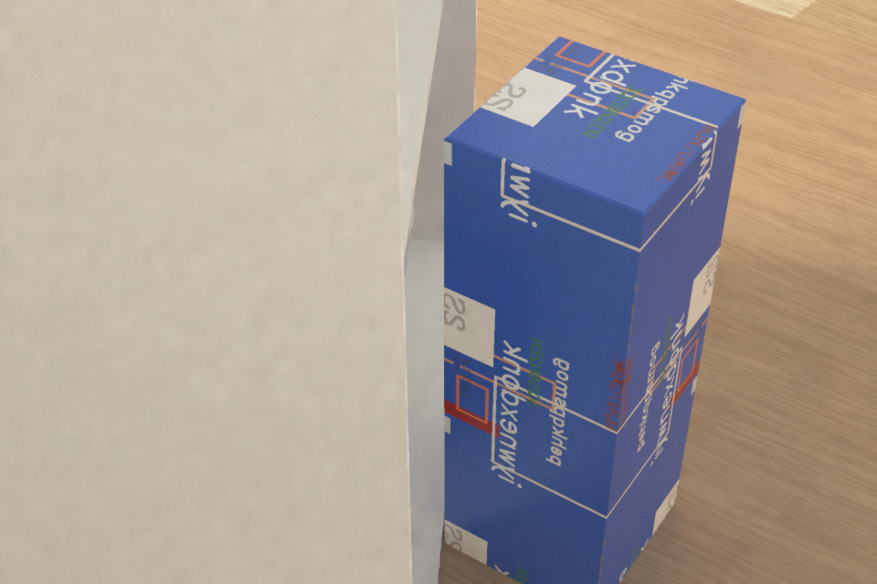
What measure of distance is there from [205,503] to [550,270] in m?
0.137

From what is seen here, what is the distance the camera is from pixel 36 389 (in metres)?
0.356

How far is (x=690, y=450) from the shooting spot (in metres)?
0.618

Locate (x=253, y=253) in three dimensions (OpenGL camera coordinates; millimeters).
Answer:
(-43, 9, -318)

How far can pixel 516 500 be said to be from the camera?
532 mm

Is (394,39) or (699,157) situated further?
(699,157)

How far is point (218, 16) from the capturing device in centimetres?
27.6

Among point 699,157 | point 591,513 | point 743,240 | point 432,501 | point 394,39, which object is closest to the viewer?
point 394,39

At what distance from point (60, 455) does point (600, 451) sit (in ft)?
0.640

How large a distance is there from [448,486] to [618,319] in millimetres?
141

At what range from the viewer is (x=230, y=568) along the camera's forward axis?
401 mm

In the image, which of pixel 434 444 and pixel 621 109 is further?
pixel 434 444

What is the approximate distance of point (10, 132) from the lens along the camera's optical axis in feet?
0.986

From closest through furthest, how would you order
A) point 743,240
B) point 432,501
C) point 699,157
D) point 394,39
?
point 394,39
point 699,157
point 432,501
point 743,240

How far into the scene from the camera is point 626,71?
1.530ft

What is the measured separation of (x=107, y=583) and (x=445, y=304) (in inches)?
5.95

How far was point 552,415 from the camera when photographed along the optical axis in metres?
0.489

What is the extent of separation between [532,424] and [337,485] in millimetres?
141

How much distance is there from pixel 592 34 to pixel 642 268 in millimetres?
477

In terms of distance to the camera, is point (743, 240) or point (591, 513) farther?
point (743, 240)

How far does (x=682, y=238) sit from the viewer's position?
0.453m

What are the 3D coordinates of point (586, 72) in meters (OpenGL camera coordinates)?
(0.050, 0.074, -0.466)

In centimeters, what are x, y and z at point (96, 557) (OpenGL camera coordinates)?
(-10.0, -7.8, -40.3)
